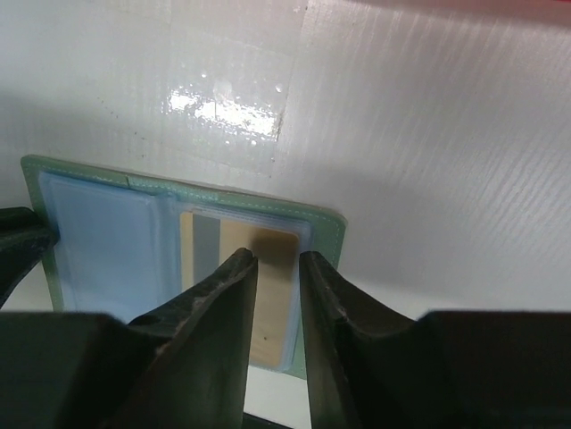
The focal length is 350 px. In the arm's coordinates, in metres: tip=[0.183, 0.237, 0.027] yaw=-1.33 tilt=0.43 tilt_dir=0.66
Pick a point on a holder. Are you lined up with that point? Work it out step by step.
Holder: at (108, 242)
Going straight down, the gripper lands at: (282, 241)
Gap right in the picture: about -0.090 m
Gap up in the picture: about -0.012 m
Picture right, in the arm's axes = (cos(yaw), sin(yaw)) = (cos(-1.33), sin(-1.33)) = (0.238, -0.971)
Picture up, in the arm's axes = (-sin(yaw), cos(yaw)) = (0.971, 0.238)
Move = gap right * picture right + gap up * picture up = -0.090 * (0.238, -0.971) + (-0.012) * (0.971, 0.238) = (-0.033, 0.085) m
New position = tip + move = (0.183, 0.237) + (-0.033, 0.085) = (0.150, 0.322) m
Distance to move = sqrt((-0.033)^2 + 0.085^2) = 0.091 m
Lined up (within 0.02 m)? 0.091 >= 0.02, so no
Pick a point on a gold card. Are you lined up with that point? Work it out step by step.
Gold card: at (272, 313)
Going straight down, the gripper lands at: (282, 241)
Gap right in the picture: about -0.005 m
Gap up in the picture: about -0.044 m
Picture right, in the arm's axes = (cos(yaw), sin(yaw)) = (cos(-1.33), sin(-1.33)) = (0.238, -0.971)
Picture up, in the arm's axes = (-sin(yaw), cos(yaw)) = (0.971, 0.238)
Move = gap right * picture right + gap up * picture up = -0.005 * (0.238, -0.971) + (-0.044) * (0.971, 0.238) = (-0.044, -0.006) m
New position = tip + move = (0.183, 0.237) + (-0.044, -0.006) = (0.139, 0.231) m
Distance to move = sqrt((-0.044)^2 + (-0.006)^2) = 0.044 m
Lined up (within 0.02 m)? 0.044 >= 0.02, so no
